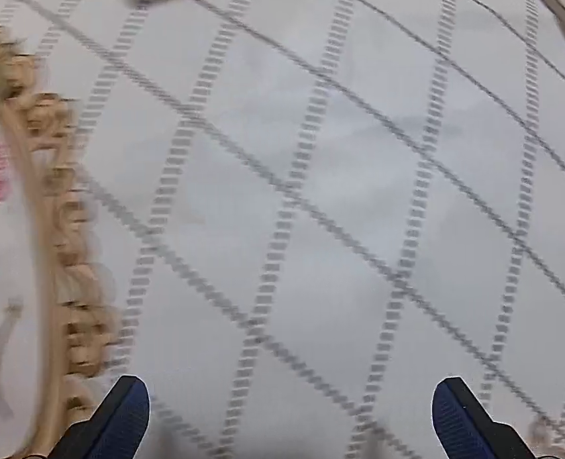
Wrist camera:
From where this photo was taken, how far away is the spot at x=538, y=248?
[A] 263 mm
[B] 180 mm
[C] 384 mm
[D] 562 mm

[B] 180 mm

What's the distance to the spot at x=369, y=242 from the camera position?
[A] 182 mm
[B] 100 mm

[A] 182 mm

does the spot at x=498, y=27 sit further than 100 mm away from the lens
[A] No
[B] Yes

[B] Yes

Can you estimate how far the spot at x=295, y=242 is from the spot at x=538, y=248?
[A] 126 mm
[B] 74 mm

[A] 126 mm

Work out how far the spot at x=369, y=242 is from the spot at x=450, y=283.
[A] 84 mm
[B] 43 mm

[B] 43 mm

Are the camera and the spot at x=333, y=361 separated by more than 270 mm?
[A] Yes
[B] No

[B] No

